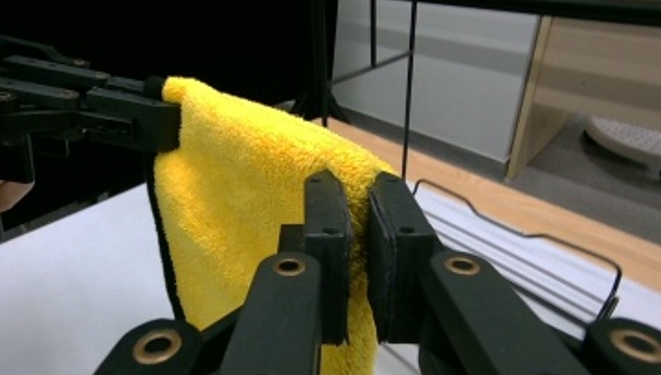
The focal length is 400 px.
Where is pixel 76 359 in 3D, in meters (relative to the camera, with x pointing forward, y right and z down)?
(0.322, -0.210, 0.142)

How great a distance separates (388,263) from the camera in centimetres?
7.9

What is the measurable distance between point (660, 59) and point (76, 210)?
1.982 metres

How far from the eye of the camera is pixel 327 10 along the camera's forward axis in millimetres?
1619

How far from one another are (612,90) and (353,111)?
103.8 cm

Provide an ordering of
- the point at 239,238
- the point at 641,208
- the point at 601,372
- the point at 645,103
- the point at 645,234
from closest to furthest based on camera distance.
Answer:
the point at 601,372 → the point at 239,238 → the point at 645,103 → the point at 645,234 → the point at 641,208

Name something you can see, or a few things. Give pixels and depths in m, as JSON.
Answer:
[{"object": "towel", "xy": [239, 184], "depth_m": 0.146}]

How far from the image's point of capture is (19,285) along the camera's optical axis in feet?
1.277

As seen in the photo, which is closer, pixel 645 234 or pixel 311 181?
pixel 311 181

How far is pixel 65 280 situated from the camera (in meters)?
0.394

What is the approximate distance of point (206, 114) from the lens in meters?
0.163

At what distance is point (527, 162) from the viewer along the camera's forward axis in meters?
1.669

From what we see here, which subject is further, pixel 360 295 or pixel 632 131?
pixel 632 131

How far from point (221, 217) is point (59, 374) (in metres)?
0.266

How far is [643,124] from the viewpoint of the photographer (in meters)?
1.206

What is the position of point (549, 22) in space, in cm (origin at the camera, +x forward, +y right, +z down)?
(125.2, 68.5, -51.5)

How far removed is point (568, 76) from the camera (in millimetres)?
1292

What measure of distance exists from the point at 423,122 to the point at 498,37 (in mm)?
461
